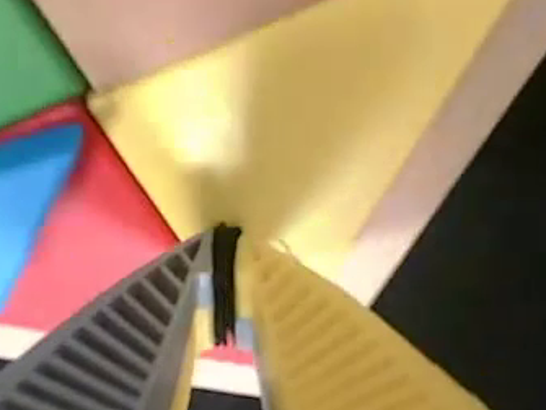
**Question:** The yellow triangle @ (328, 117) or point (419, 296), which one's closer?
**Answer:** It's the yellow triangle @ (328, 117).

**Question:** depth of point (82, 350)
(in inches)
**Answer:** It's about 3.8in away.

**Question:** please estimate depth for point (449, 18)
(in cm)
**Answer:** 10.5cm, roughly.

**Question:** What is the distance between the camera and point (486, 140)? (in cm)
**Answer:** Maybe 12.5cm.

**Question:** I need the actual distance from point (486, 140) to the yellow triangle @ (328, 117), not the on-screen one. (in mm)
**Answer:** They're about 30mm apart.

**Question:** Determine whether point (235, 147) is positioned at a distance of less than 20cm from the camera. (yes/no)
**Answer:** Yes

